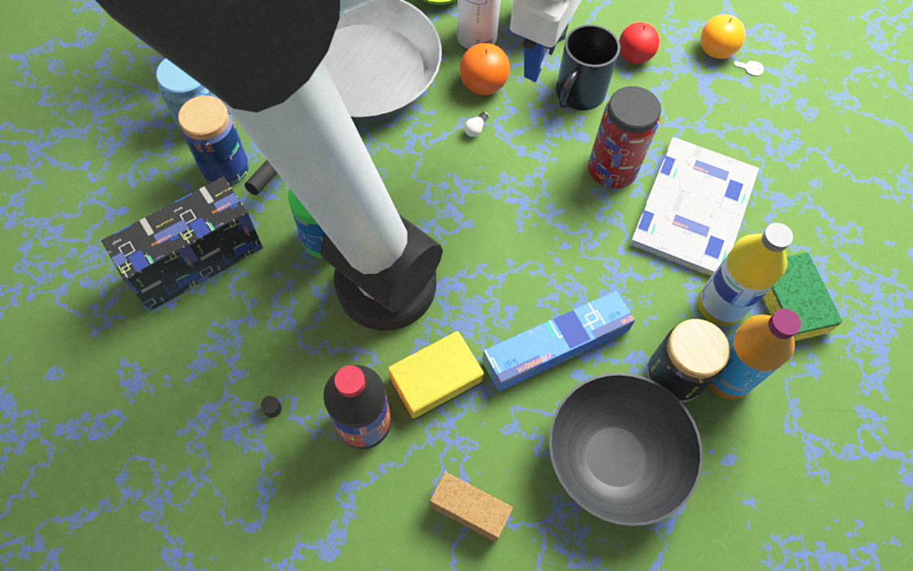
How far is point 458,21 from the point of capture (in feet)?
3.787

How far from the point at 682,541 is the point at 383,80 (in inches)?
30.14

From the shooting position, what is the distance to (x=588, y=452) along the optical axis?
3.015 feet

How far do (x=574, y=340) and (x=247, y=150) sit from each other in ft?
1.785

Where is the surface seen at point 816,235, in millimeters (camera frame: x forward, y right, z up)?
(1061, 503, 70)

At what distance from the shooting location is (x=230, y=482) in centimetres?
89.8

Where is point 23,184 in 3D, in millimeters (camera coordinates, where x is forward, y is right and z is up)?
(1068, -608, 142)

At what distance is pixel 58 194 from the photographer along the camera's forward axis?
3.485 ft

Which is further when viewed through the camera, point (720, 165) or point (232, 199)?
point (720, 165)

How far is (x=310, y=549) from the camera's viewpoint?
2.847 feet

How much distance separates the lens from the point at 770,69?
118.8cm

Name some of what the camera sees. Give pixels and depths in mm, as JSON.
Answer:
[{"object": "book", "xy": [695, 207], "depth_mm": 1057}, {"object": "mug", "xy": [584, 77], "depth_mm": 1081}]

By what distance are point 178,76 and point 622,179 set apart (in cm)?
62.2

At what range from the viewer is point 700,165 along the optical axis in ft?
3.567

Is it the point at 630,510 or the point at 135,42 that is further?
the point at 135,42

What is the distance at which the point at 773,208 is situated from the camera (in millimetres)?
1079

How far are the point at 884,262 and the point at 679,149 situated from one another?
0.317m
